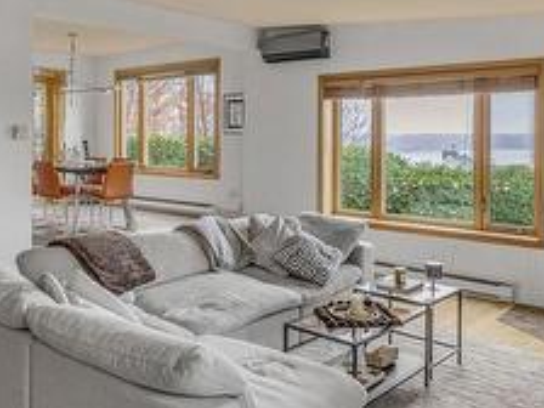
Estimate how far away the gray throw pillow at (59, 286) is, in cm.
289.9
